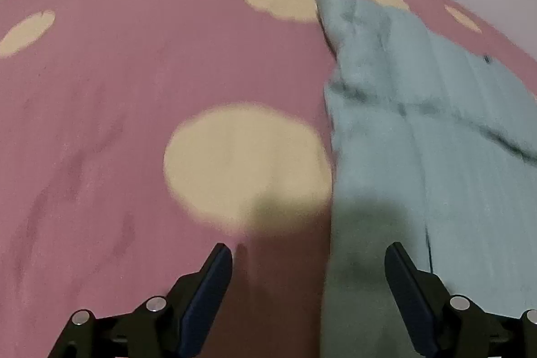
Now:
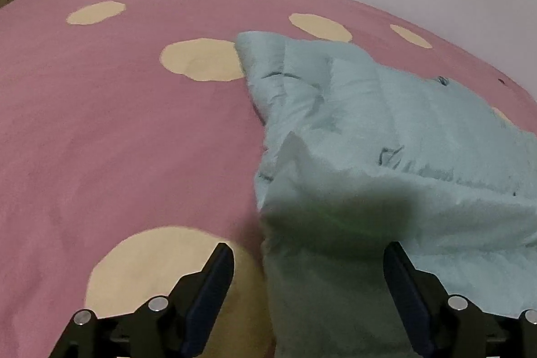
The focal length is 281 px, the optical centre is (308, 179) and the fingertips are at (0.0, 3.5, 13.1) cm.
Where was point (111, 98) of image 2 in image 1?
[201, 20]
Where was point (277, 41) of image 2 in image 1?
out of view
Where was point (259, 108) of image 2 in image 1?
[332, 41]
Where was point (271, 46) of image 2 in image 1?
out of view
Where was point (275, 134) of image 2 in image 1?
[349, 56]
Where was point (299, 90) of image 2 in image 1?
[365, 33]
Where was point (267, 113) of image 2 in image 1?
[340, 44]
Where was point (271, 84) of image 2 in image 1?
[344, 22]
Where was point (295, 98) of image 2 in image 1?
[363, 37]
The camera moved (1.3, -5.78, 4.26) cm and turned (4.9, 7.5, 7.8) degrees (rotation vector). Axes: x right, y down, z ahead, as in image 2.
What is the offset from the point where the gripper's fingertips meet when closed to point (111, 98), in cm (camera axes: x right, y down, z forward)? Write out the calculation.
Same point in image 1: (201, 20)
Lens distortion: too large to triangulate
Depth by eye ≈ 19.9 cm
Right of the camera ≈ -17.8 cm
Down from the camera ≈ -7.4 cm
Offset = (right, down, depth) - fingertips = (-17.8, -7.4, 19.9) - (0.0, 3.5, 13.1) = (-17.8, -10.9, 6.8) cm
If I closed now, would that point be between the fingertips? no
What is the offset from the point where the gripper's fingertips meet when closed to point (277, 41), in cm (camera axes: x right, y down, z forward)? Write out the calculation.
Same point in image 1: out of view, so can't triangulate
Depth by eye ≈ 24.2 cm
Right of the camera ≈ -2.9 cm
Down from the camera ≈ -13.2 cm
Offset = (right, down, depth) - fingertips = (-2.9, -13.2, 24.2) - (0.0, 3.5, 13.1) = (-2.9, -16.7, 11.1) cm
If I closed now, would that point be between the fingertips? no
